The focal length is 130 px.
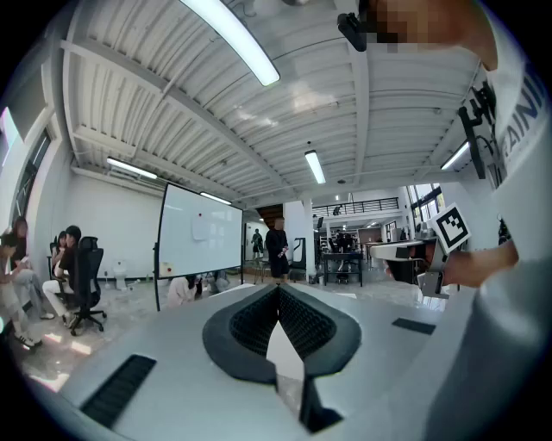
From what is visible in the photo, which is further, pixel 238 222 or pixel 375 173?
pixel 375 173

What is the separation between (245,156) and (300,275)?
11.859 feet

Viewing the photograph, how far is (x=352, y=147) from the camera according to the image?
2.161m

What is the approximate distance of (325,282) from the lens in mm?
3272

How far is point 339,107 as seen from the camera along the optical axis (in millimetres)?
1355

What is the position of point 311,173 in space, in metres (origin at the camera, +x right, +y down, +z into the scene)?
(0.881, -1.198, 3.247)

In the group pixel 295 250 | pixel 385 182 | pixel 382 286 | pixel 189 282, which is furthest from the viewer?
pixel 295 250

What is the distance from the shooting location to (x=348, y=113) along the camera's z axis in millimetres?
1428

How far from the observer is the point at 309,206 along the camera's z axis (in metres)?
4.184

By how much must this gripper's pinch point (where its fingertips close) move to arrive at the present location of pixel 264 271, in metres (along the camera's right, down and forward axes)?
(-0.499, 1.837, 4.357)

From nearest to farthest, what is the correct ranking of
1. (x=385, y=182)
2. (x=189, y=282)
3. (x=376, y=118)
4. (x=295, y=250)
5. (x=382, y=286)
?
1. (x=376, y=118)
2. (x=189, y=282)
3. (x=382, y=286)
4. (x=385, y=182)
5. (x=295, y=250)

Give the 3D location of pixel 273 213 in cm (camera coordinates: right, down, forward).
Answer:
(-17.5, -25.2, 538.8)

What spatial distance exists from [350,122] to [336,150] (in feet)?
2.324

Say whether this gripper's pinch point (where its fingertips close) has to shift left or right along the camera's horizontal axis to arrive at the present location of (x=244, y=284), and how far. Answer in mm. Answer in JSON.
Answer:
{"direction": "left", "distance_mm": 508}

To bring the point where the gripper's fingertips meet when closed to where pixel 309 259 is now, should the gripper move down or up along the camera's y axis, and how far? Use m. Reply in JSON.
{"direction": "down", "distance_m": 1.191}

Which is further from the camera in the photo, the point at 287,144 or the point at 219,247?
the point at 287,144

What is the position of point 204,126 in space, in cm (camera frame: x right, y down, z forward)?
(-102.4, -130.6, 145.4)

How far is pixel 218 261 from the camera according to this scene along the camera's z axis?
1537mm

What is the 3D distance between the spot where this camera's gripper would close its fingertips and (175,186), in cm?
147.6

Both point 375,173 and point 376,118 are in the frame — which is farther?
point 375,173

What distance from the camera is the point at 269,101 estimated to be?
53.07 inches

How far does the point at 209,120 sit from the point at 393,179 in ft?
15.440

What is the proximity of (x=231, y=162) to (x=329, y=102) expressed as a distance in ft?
7.293

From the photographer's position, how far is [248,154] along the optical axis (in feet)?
7.278

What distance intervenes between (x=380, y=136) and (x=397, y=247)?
272.5cm

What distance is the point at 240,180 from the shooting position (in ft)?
11.659

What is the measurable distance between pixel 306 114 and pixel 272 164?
4.734 feet
